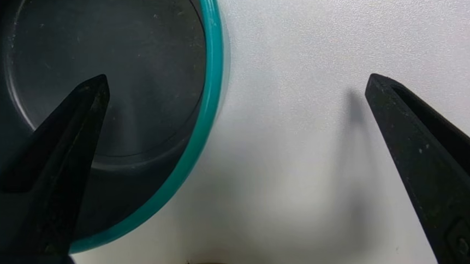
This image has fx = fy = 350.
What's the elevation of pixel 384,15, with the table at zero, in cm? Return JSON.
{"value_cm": 0.0}
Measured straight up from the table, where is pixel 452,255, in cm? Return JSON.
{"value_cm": 6.8}
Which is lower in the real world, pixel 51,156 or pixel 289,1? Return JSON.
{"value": "pixel 289,1"}
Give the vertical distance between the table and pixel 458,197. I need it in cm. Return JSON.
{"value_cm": 6.9}
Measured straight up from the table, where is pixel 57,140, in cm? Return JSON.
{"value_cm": 7.4}
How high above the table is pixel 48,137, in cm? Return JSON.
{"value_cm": 7.4}
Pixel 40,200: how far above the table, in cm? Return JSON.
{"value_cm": 9.1}
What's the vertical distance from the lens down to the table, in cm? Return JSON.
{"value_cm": 15.3}
